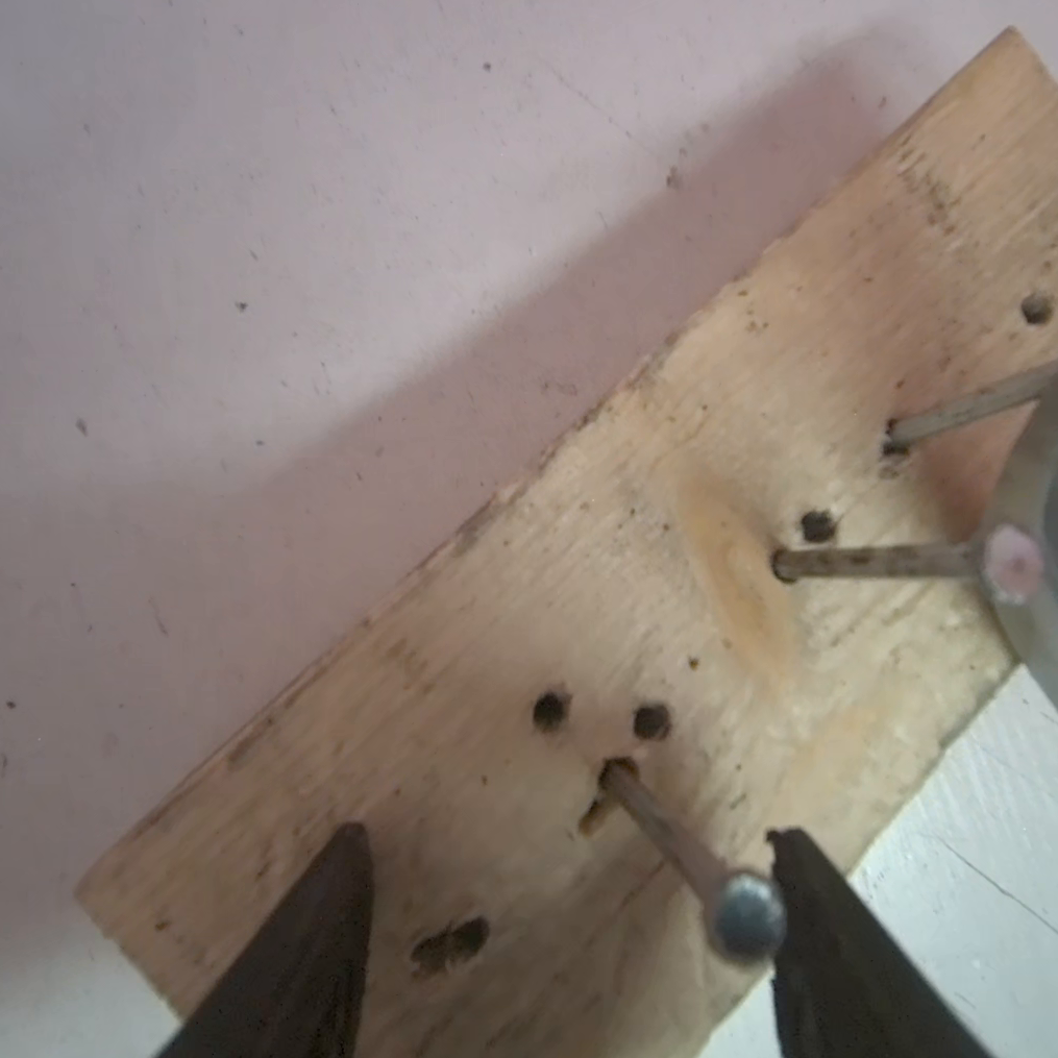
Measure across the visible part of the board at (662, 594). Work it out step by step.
Actual size ≈ 7.5 cm
Opposite edges: (540, 460), (879, 832)
Apparent size = √((879 - 540)² + (832 - 460)²) = 503 px
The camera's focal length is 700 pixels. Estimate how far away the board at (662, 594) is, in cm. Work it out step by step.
Depth = focal length × actual size / apparent size = 700 × 7.5 / 503 = 10.4 cm
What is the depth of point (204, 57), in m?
0.140
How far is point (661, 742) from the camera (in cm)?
10.3
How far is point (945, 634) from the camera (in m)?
0.112
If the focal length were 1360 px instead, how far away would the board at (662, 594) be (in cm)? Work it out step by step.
Depth = focal length × actual size / apparent size = 1360 × 7.5 / 503 = 20.3 cm
